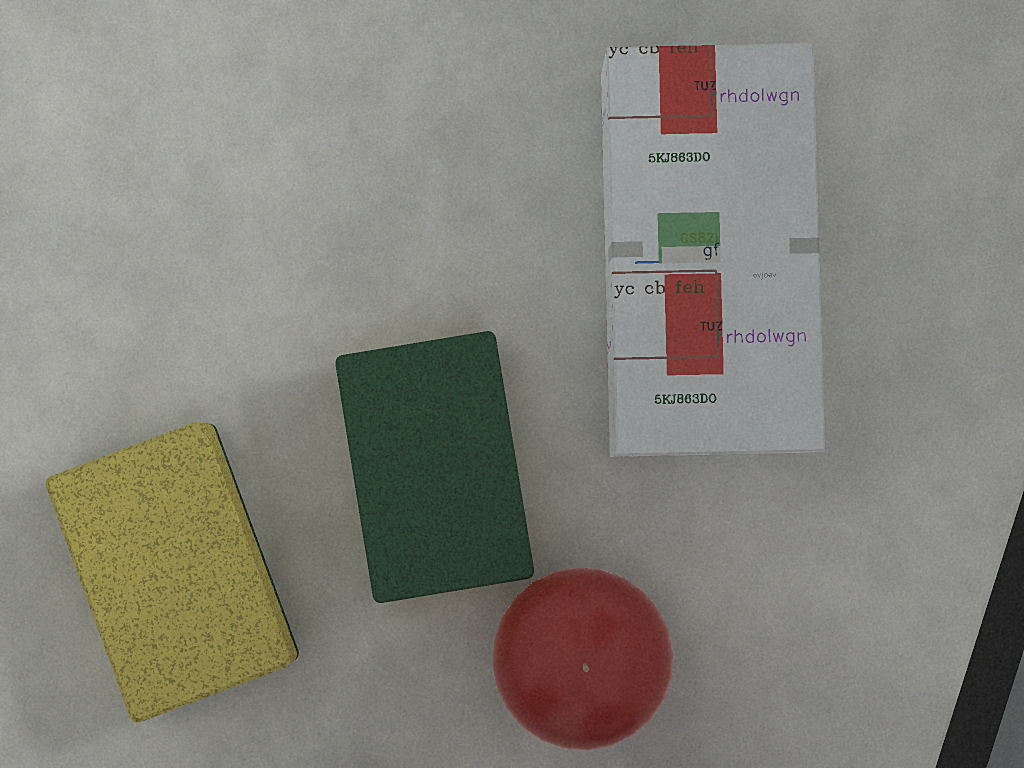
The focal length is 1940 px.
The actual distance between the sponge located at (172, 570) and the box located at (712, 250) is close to 10.4 inches.
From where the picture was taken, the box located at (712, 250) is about 31.6 inches away.
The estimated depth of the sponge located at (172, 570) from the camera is 32.3 inches.
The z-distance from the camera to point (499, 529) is 32.4 inches.
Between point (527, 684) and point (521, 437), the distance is 4.7 inches.
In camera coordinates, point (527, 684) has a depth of 31.1 inches.
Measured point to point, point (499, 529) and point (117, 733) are 7.6 inches apart.
